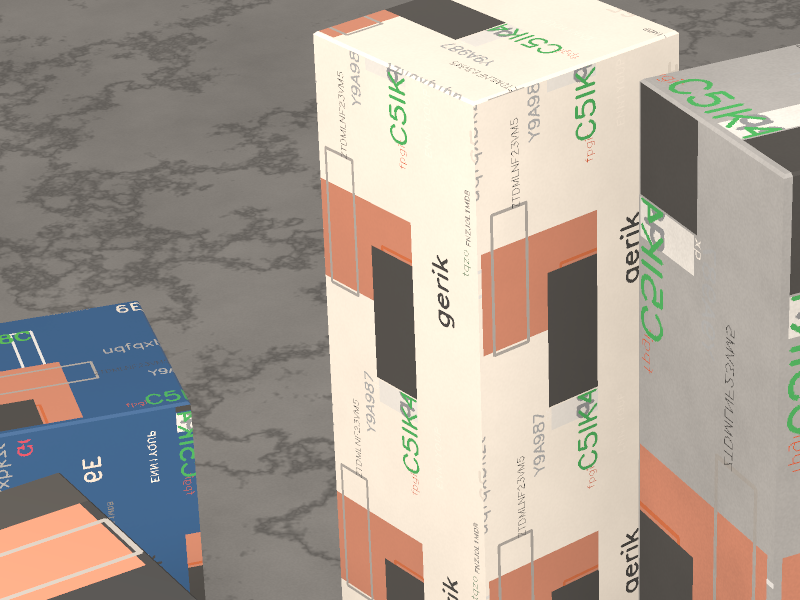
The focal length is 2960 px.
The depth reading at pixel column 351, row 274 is 33 in.
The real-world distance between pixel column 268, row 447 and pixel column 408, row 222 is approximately 9 in.
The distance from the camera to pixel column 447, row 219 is 31 in.
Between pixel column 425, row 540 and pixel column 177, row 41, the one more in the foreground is pixel column 425, row 540.
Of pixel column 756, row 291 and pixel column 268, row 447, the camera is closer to pixel column 756, row 291.
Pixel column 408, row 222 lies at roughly 32 in from the camera.
